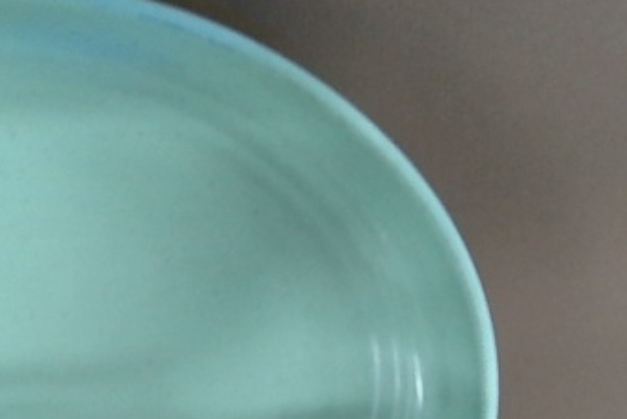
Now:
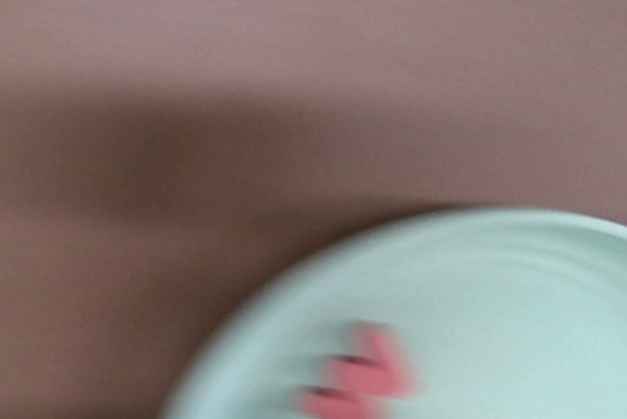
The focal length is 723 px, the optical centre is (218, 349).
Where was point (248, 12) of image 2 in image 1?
out of view
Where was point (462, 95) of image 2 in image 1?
out of view
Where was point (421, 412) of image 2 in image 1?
out of view
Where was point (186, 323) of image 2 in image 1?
out of view
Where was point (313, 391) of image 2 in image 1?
out of view
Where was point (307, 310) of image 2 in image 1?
out of view
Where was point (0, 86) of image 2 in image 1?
out of view
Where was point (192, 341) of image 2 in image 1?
out of view
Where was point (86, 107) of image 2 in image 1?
out of view
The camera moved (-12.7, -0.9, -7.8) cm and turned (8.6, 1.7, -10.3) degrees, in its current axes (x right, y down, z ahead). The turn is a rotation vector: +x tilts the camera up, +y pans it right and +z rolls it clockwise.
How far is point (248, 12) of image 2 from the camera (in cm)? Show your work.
Match in image 1: out of view, so can't triangulate
Estimated depth ≈ 19.3 cm
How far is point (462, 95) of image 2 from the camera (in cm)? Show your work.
Match in image 1: out of view, so can't triangulate
Estimated depth ≈ 20.1 cm
